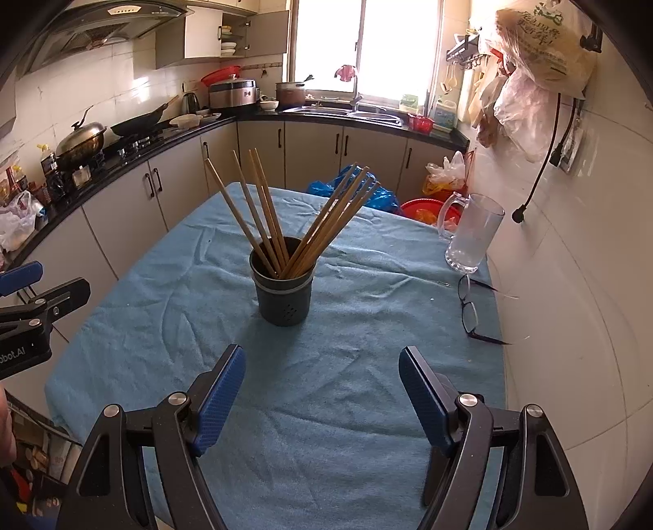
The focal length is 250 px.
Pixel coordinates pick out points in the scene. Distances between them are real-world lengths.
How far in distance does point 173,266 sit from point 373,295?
1.202 ft

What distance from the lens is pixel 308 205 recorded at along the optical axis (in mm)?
585

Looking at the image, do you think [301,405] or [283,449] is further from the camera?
[301,405]

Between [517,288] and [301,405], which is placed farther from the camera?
[517,288]

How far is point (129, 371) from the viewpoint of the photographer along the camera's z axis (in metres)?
0.264

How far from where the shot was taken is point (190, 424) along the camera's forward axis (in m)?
0.067

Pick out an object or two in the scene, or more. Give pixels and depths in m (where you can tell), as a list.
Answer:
- glass mug [471,235]
- wooden chopsticks [318,231]: 0.293 m
- dark holder [284,292]: 0.291 m

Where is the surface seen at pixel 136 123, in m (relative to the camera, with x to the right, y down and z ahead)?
(-0.969, -0.827, 0.830)

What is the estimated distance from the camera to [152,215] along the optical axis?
0.988m

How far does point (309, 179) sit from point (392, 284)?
4.289 feet

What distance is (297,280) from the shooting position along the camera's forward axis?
0.929ft

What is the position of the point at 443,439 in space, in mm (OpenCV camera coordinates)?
(41, 53, 64)

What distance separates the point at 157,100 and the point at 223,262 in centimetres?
167.8

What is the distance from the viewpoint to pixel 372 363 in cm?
31.9

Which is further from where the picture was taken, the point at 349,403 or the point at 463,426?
the point at 349,403

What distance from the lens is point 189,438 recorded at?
6.1 cm

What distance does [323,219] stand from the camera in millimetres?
297

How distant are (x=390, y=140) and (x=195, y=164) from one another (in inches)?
43.26
